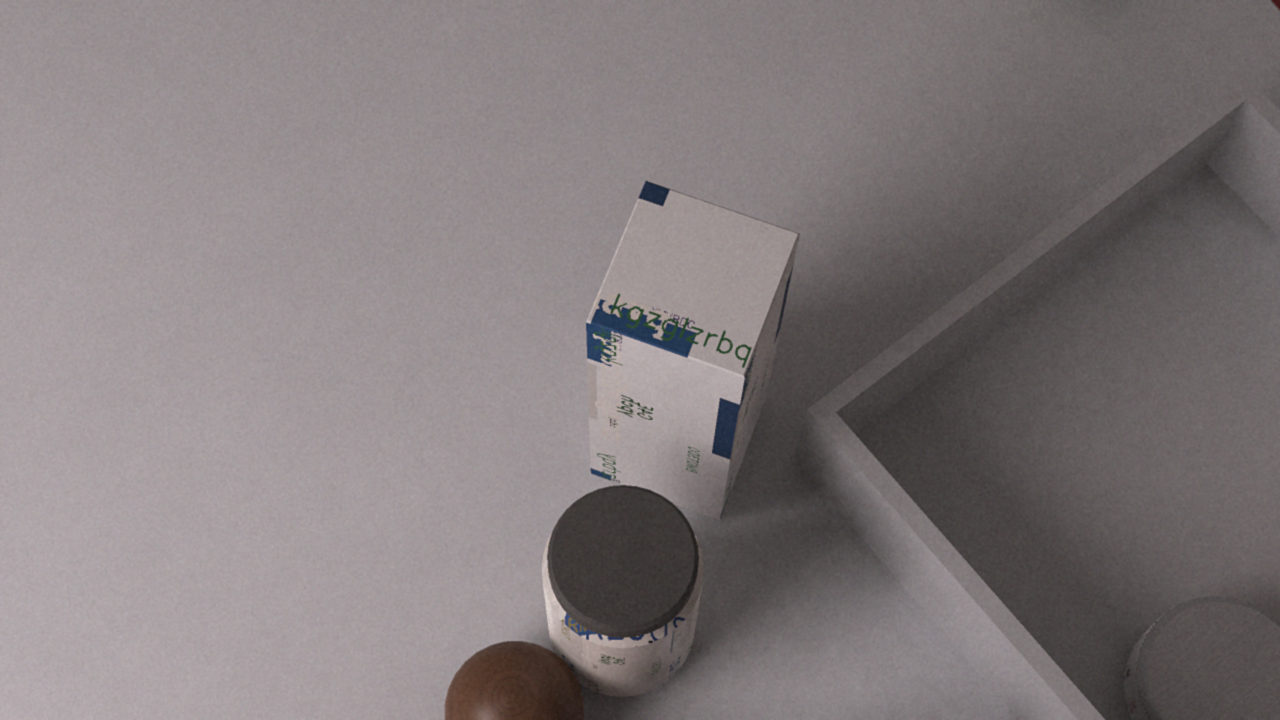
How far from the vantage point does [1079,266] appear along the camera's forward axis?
1060 mm

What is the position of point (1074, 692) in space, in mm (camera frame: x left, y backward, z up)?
(-200, -901, -153)

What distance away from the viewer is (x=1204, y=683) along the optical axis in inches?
37.03

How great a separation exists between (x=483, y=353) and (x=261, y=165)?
168mm

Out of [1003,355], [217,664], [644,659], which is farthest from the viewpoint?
[1003,355]

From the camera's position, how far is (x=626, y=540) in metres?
0.868

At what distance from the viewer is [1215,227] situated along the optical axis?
3.508 feet

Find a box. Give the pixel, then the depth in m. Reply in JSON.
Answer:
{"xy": [684, 346], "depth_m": 0.822}

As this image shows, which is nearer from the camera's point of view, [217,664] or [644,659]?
[644,659]

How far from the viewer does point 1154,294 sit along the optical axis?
1054mm

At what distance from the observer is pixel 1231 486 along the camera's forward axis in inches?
39.94

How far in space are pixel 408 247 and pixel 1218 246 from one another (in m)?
0.441

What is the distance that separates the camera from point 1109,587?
0.994 meters

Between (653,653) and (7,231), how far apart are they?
43.9cm

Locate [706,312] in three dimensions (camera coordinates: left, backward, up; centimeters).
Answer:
(-2.8, -82.7, 2.0)

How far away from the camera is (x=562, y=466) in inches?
40.03

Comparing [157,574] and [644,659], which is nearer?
[644,659]

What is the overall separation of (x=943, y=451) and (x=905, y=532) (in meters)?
0.092
